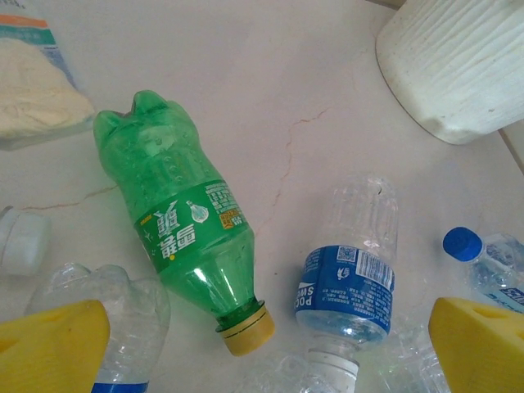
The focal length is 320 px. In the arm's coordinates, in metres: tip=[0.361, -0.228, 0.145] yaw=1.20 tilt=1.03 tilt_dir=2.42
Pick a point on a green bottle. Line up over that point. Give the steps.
Green bottle: at (195, 233)
Where the gripper would land: (165, 342)
Offset right in the picture ≈ -0.005 m, after correcting for the viewing angle (in raw pixels, the point is right of the landing spot)
Offset up in the picture ≈ 0.048 m
Picture right, in the arm's axes = (cos(yaw), sin(yaw)) = (cos(1.20), sin(1.20)) = (0.362, 0.932)
Picture up, in the arm's axes = (-sin(yaw), cos(yaw)) = (-0.932, 0.362)
Move = offset right × picture right + offset up × picture up = -0.005 × (0.362, 0.932) + 0.048 × (-0.932, 0.362) = (-0.047, 0.013) m
Goal = tip + move = (0.361, -0.228) + (-0.047, 0.013) = (0.314, -0.215) m
Length of the move = √((-0.047)² + 0.013²) = 0.049 m
Lined up to begin with (within 0.02 m)? 0.049 ≥ 0.02, so no
